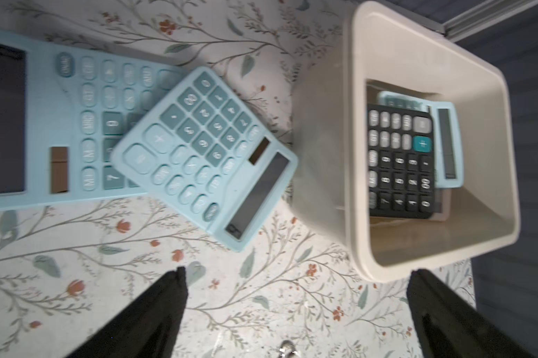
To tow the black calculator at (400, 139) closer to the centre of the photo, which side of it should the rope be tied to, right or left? Left
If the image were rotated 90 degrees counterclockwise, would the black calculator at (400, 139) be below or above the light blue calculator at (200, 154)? Above
